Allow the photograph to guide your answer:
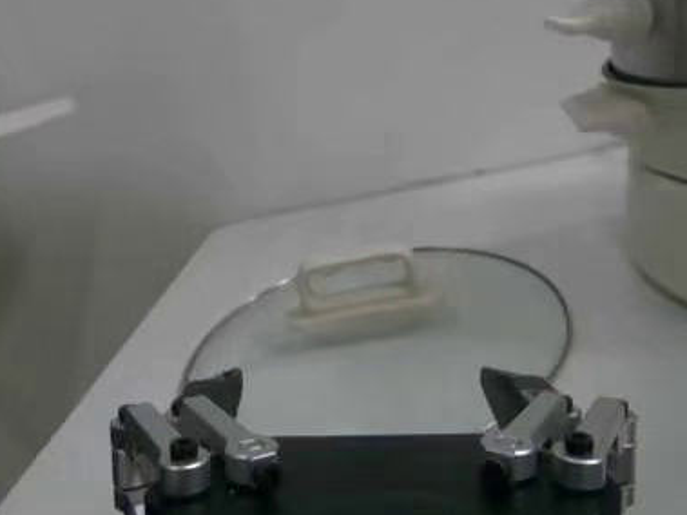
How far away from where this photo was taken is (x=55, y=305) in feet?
2.908

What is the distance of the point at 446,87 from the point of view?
2.342 ft

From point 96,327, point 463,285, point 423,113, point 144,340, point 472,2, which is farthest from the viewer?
point 96,327

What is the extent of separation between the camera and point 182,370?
46.9 centimetres

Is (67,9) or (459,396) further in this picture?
(67,9)

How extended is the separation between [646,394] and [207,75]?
604 mm

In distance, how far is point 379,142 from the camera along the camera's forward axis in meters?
0.747

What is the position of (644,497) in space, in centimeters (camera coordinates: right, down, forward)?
(13.4, 10.6, 27.0)

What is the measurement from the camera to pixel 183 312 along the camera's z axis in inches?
22.50

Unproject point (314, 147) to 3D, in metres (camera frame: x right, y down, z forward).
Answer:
(-0.037, -0.139, 0.757)

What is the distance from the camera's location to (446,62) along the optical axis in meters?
0.702

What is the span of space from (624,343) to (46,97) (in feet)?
2.406

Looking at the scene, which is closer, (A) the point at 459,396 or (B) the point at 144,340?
(A) the point at 459,396

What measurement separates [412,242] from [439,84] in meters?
0.227

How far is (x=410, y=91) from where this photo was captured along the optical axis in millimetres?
719

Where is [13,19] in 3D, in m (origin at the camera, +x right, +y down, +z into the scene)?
(-0.415, -0.299, 0.728)

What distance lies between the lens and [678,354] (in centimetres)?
35.1

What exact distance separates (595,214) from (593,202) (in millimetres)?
33

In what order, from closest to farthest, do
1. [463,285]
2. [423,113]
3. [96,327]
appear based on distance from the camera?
[463,285]
[423,113]
[96,327]

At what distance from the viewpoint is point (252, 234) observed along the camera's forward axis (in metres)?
0.741

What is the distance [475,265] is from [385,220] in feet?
0.595

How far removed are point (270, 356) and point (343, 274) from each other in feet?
0.280

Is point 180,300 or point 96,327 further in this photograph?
point 96,327
